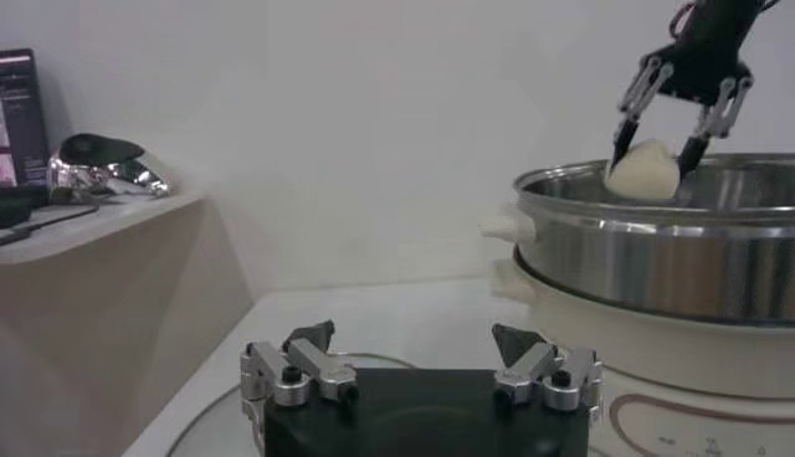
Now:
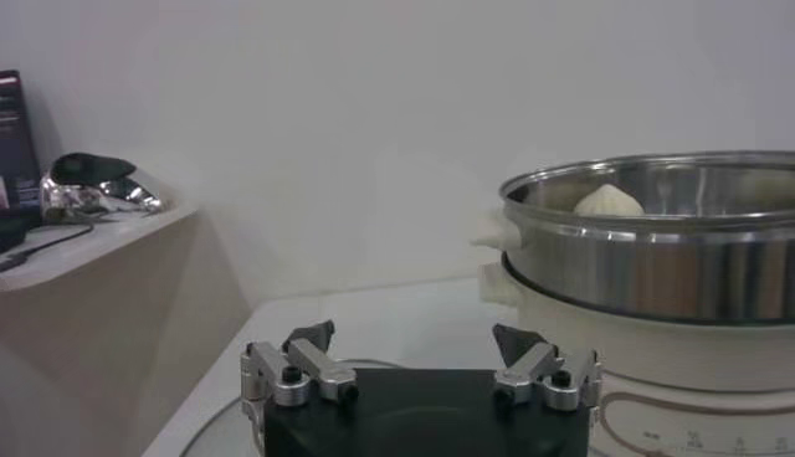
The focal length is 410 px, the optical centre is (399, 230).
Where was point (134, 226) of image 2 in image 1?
[140, 209]
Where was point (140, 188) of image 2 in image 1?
[148, 171]
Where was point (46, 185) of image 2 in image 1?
[54, 165]
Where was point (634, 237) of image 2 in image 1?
[654, 230]
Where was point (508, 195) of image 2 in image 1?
[523, 188]
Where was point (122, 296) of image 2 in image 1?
[125, 280]
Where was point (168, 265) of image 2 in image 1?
[172, 251]
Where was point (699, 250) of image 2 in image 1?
[724, 244]
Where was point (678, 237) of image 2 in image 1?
[702, 231]
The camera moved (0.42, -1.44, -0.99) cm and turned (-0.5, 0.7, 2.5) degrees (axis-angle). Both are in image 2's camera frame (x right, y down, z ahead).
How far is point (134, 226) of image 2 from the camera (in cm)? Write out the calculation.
Same point in image 1: (140, 209)
Lens distortion: small
Without the rotation = (140, 209) rotated by (0.5, -0.7, -2.5) degrees = (132, 217)
Shift in y = 217 - 226 = -9 px, too small to triangulate
Depth ≈ 59.5 cm
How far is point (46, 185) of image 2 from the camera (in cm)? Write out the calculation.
Same point in image 1: (54, 165)
Lens distortion: small
Without the rotation = (54, 165) rotated by (0.5, -0.7, -2.5) degrees = (42, 176)
Shift in y = 176 - 185 = -9 px, too small to triangulate
Depth ≈ 66.0 cm
